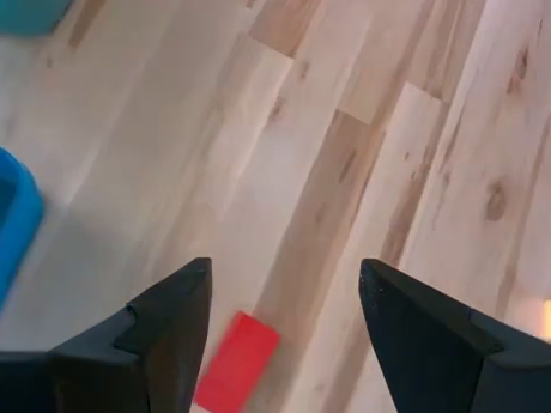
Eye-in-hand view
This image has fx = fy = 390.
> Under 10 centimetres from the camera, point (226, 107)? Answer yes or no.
no
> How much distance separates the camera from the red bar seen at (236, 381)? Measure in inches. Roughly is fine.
9
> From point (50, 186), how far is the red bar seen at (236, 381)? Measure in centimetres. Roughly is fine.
17
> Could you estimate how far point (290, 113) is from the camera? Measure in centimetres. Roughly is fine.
28
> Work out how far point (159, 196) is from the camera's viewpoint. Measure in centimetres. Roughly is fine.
25
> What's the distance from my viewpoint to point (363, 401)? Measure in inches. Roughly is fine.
10
